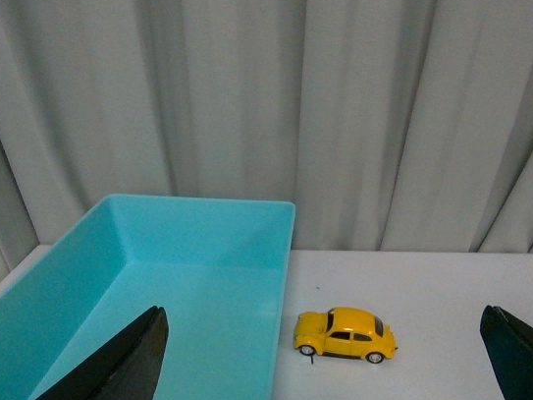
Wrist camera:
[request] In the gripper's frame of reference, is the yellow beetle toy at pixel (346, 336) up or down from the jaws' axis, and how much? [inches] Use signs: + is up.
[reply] -8.9
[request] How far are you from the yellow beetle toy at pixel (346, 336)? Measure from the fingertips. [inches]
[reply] 12.3
